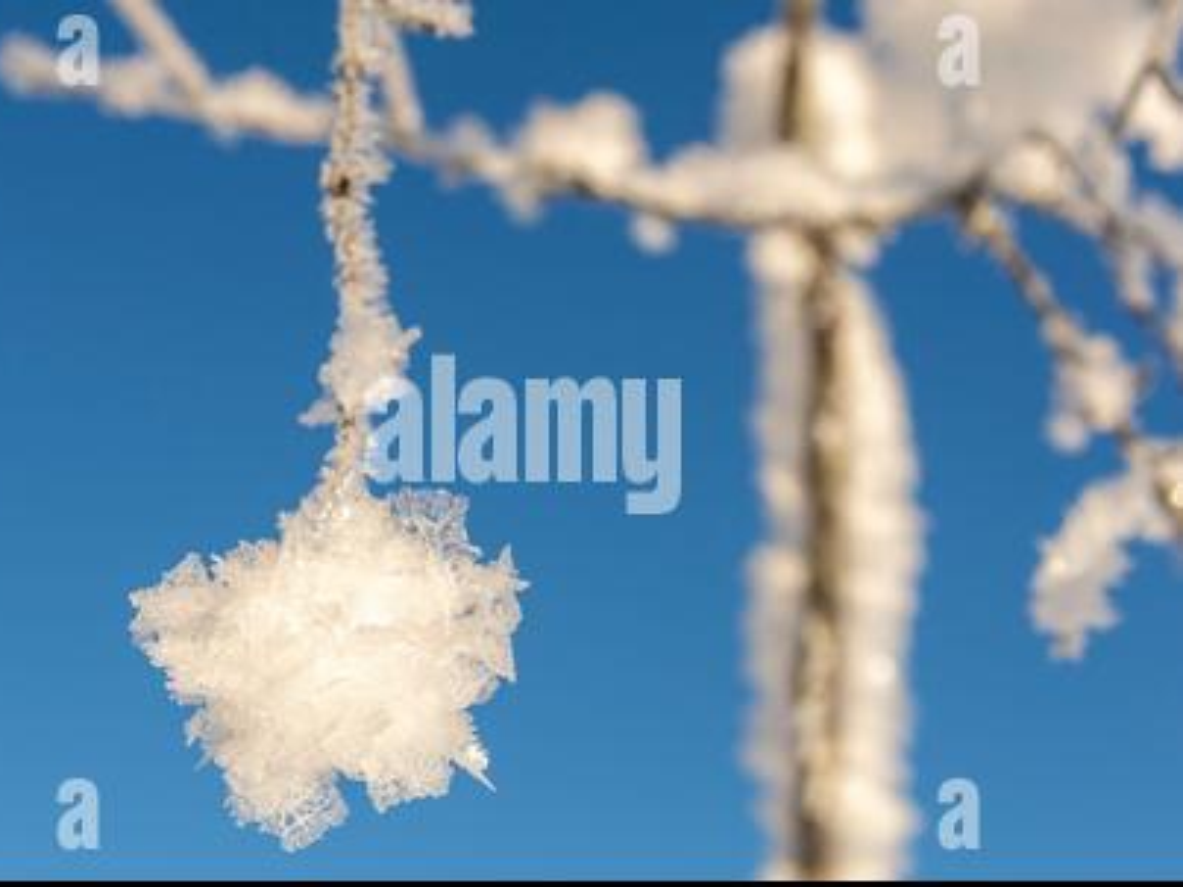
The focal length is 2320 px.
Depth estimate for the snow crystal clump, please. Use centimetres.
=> 18.6 cm
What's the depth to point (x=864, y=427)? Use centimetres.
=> 10.7 cm
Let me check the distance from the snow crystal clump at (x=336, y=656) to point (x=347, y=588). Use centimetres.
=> 0.6 cm
